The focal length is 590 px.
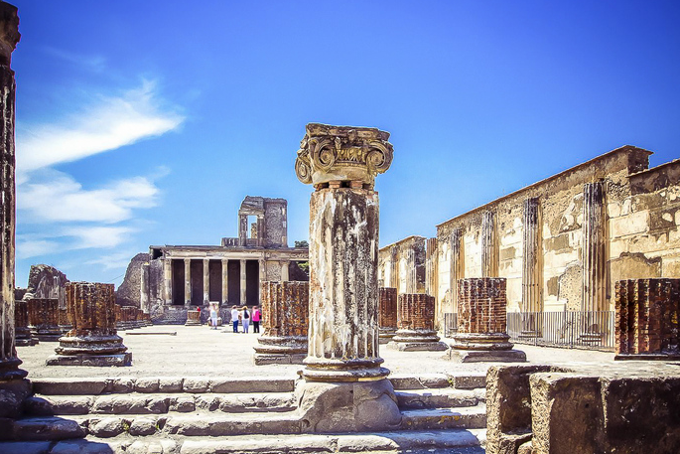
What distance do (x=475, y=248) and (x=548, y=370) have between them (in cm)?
2110

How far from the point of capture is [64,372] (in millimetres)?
8600

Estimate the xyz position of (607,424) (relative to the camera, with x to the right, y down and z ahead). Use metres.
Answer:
(1.41, 1.04, 3.11)

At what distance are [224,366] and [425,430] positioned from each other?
4325mm

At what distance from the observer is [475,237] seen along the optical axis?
2451 centimetres

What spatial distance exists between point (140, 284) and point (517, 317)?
40.1 meters

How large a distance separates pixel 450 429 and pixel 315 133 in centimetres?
372

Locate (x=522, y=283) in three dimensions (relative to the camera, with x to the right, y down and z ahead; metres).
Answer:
(6.13, 1.90, 19.81)

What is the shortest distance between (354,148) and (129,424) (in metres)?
3.95

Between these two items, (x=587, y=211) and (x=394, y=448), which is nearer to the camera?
(x=394, y=448)

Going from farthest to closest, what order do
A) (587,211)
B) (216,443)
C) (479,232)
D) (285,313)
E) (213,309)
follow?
(213,309) > (479,232) > (587,211) > (285,313) > (216,443)

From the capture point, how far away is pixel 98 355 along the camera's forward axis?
9912 millimetres

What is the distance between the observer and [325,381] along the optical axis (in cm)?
660

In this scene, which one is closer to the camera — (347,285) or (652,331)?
(347,285)

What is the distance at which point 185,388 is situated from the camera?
7.18 m

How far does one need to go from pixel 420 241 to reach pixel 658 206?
54.6 ft

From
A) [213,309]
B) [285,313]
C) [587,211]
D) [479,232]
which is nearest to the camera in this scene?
[285,313]

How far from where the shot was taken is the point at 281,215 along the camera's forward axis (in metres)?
53.9

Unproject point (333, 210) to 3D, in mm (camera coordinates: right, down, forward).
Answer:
(-80, -194, 6799)

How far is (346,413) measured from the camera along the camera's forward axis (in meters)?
6.48

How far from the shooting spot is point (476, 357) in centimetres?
1060

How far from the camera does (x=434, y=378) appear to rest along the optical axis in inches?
302

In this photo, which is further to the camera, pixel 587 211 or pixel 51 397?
pixel 587 211
